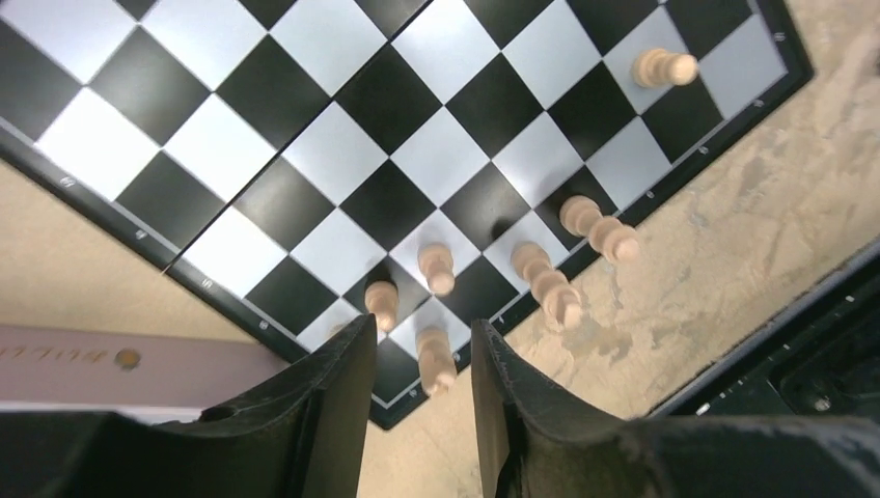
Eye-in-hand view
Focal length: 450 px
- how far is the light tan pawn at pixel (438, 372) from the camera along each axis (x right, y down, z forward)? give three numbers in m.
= -0.003, 0.054, 0.197
